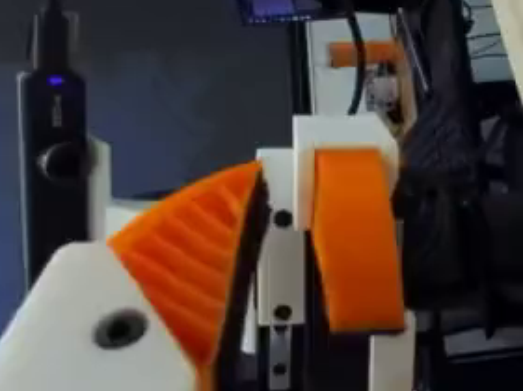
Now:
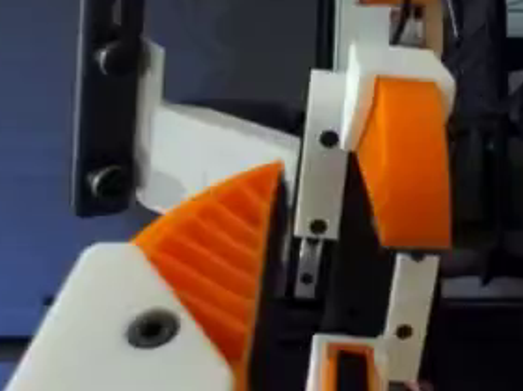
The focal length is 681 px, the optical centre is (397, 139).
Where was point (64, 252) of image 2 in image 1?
hidden
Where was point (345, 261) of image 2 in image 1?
[316, 342]
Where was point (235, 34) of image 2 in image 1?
[211, 109]
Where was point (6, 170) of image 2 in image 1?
out of view
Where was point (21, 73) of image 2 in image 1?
out of view
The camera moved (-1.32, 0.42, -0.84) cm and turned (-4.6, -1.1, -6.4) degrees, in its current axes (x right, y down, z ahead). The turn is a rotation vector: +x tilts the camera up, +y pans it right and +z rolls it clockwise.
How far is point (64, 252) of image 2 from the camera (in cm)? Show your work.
Same point in image 1: hidden, so can't triangulate
Depth by eye ≈ 204.9 cm
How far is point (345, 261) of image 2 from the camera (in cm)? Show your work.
Same point in image 1: (316, 342)
Lens distortion: small
Without the rotation = (316, 342) rotated by (4.6, 1.1, 6.4) degrees = (312, 274)
Parallax in x = 312 − 345 = -33 px
Pixels from centre = 312 − 397 = -85 px
Depth = (focal length × move right − pixels from centre × move ahead) ÷ parallax = (681 × (-1.32) − (-85) × (-0.84)) ÷ (-33) = (-898.92 − 71.4) ÷ (-33) = -970.32 ÷ (-33) = 29.4 cm
